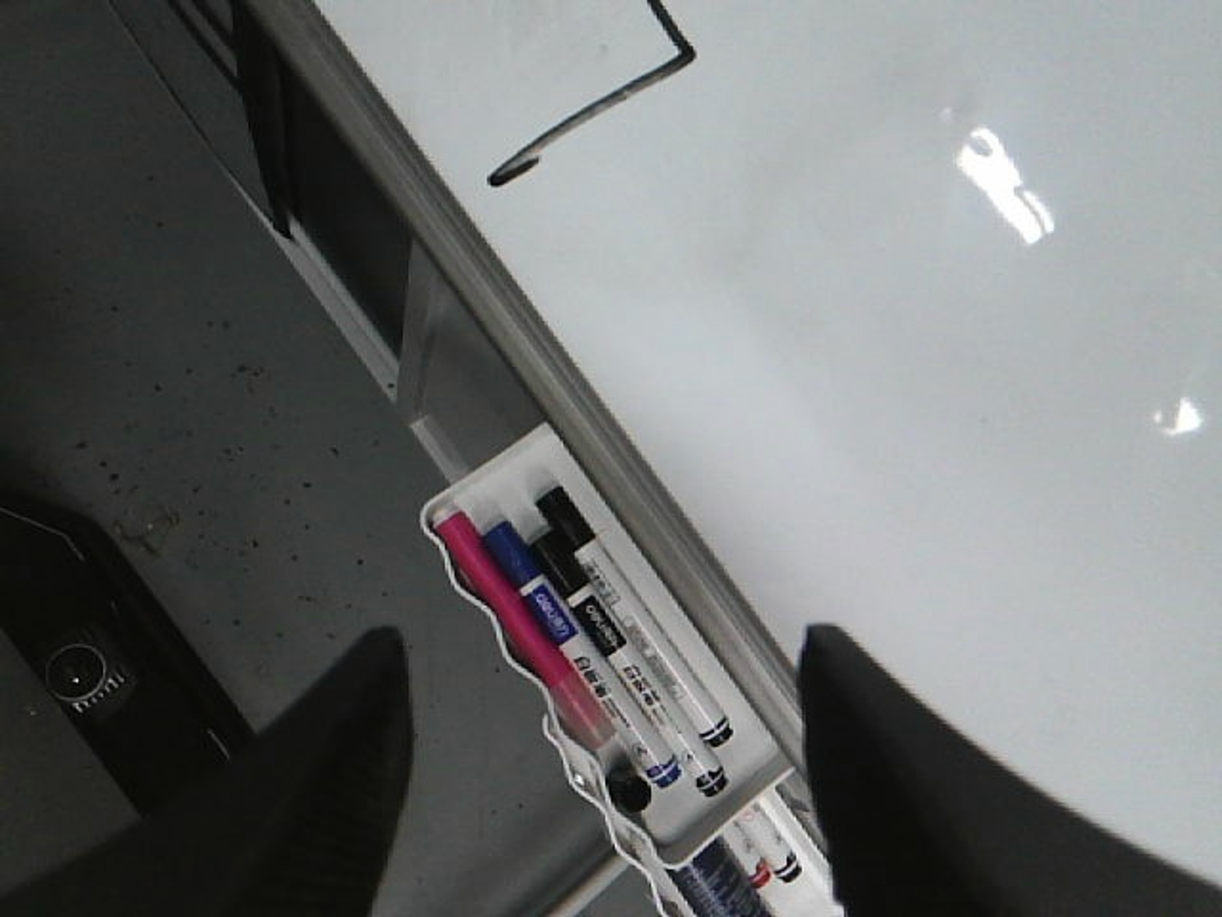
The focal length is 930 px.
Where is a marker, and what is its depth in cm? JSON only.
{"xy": [646, 746], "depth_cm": 42.9}
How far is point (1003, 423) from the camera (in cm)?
24.8
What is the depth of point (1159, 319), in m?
0.23
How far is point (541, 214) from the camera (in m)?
0.29
